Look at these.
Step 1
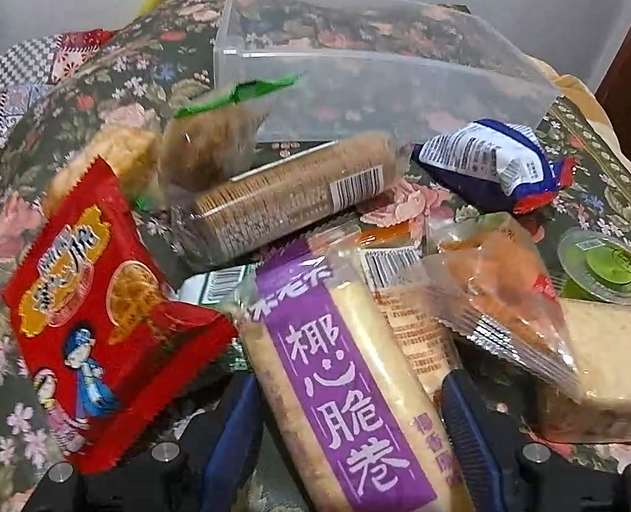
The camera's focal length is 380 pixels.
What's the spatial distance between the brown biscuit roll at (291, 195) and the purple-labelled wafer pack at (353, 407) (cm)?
10.4
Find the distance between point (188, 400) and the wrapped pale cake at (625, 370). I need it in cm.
16.7
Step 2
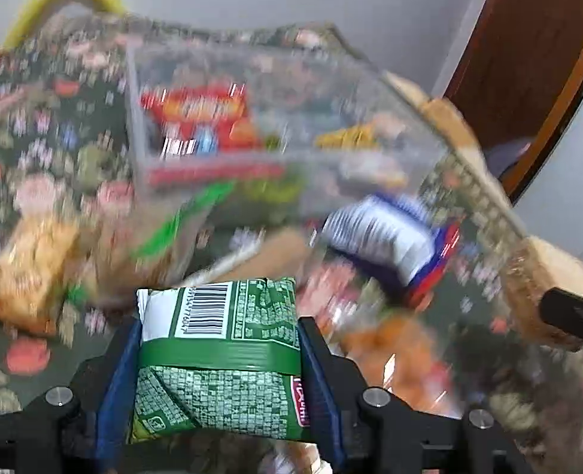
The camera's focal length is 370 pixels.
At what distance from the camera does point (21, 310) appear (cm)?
15.8
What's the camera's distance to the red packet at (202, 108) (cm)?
27.2
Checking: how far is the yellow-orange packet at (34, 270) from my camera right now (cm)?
17.3
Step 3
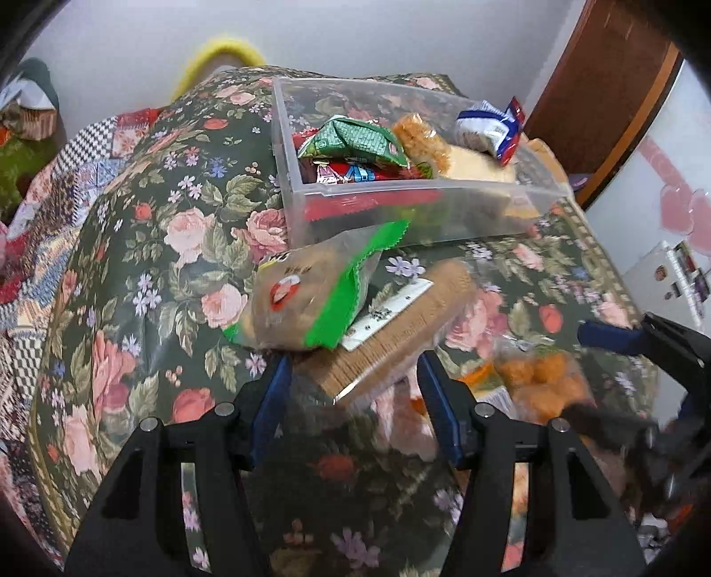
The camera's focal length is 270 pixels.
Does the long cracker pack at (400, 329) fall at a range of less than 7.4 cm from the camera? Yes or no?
No.
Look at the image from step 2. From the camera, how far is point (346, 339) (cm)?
20.1
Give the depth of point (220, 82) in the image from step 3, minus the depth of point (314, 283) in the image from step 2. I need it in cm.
6.3
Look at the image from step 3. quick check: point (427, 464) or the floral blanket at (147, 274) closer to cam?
point (427, 464)
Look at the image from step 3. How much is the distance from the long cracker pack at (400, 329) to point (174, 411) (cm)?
13.8
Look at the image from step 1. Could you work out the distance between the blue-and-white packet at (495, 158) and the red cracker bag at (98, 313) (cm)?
20.4
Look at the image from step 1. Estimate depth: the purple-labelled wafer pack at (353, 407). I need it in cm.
9.7
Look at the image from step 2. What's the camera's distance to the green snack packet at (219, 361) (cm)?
9.6
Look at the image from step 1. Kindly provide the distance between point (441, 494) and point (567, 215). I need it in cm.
22.1
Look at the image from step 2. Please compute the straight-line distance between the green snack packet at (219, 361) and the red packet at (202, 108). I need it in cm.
22.8
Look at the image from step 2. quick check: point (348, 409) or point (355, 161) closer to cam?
point (348, 409)
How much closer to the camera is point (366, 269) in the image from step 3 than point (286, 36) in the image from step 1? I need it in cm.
20.8
